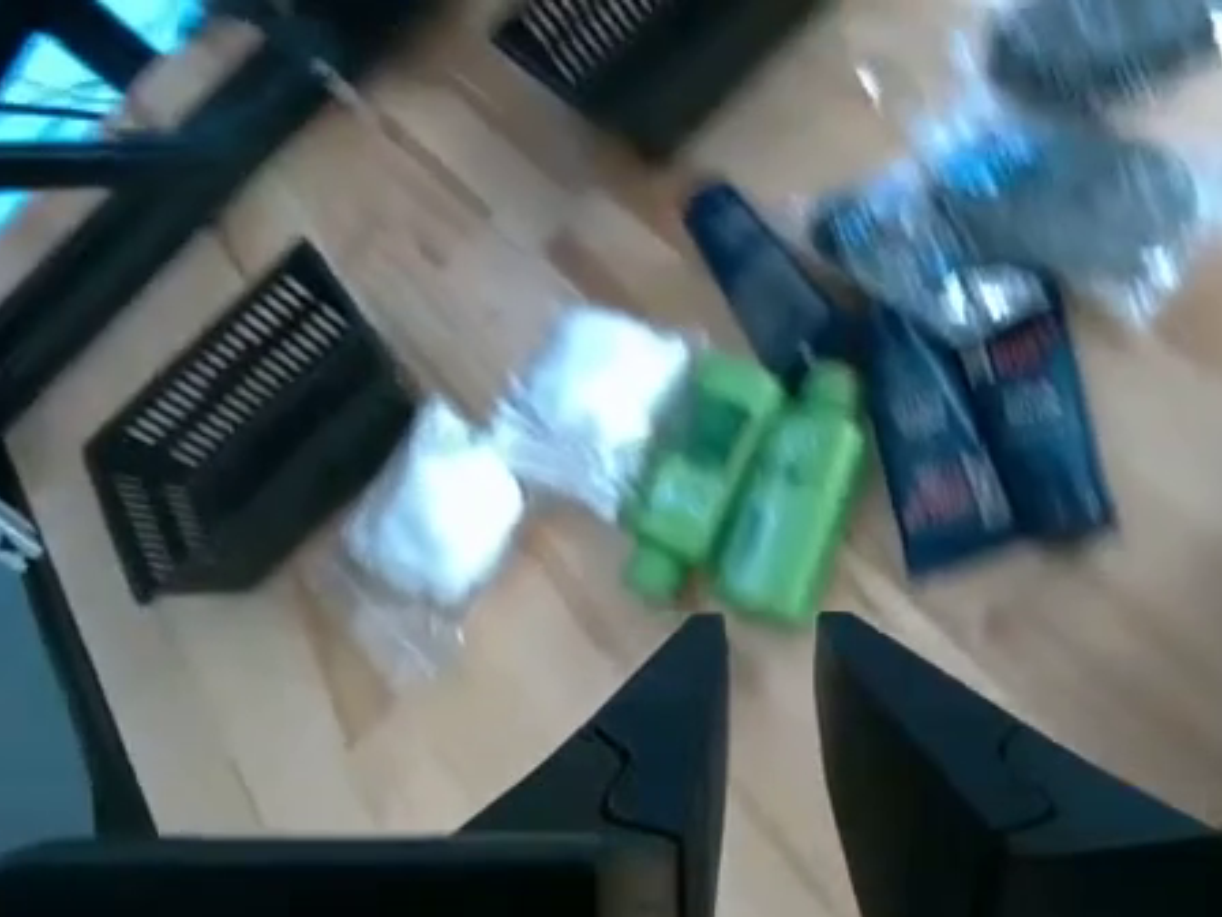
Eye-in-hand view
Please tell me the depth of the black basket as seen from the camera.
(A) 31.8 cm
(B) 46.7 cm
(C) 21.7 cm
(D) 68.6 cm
B
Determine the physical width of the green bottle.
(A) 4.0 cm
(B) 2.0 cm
A
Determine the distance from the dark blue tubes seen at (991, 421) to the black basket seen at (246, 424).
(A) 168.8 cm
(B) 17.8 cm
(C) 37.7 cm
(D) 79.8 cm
C
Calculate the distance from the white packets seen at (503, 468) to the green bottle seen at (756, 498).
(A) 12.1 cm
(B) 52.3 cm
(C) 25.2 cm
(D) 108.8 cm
A
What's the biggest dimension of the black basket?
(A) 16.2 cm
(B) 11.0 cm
A
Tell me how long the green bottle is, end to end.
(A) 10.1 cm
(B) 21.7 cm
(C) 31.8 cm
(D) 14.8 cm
A
